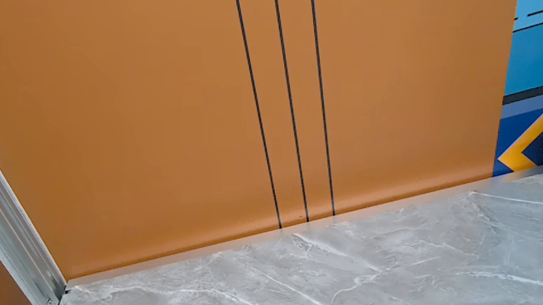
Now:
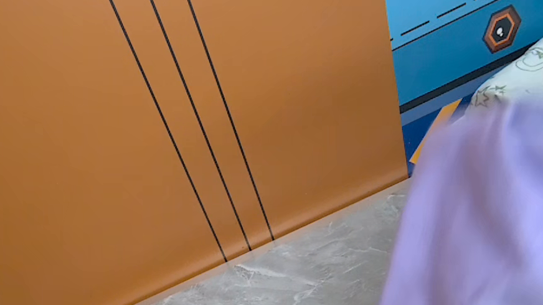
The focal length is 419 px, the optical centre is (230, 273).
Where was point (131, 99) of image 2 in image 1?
[220, 35]
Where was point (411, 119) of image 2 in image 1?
[512, 113]
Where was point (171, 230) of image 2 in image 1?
[232, 184]
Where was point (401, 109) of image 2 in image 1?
[505, 100]
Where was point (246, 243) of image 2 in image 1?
[305, 213]
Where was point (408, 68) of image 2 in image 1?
[525, 54]
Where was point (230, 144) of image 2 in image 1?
[313, 104]
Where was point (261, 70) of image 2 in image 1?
[365, 27]
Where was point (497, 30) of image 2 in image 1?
out of view
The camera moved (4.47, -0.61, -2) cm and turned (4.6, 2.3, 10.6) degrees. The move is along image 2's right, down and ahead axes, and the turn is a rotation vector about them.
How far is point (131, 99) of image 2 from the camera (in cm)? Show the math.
Match in image 1: (220, 35)
Lens distortion: small, but non-square pixels can throw off triangulation
Estimated depth ≈ 47.1 cm
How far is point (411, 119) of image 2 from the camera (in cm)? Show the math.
Match in image 1: (512, 113)
Lens distortion: small, but non-square pixels can throw off triangulation
Estimated depth ≈ 54.0 cm
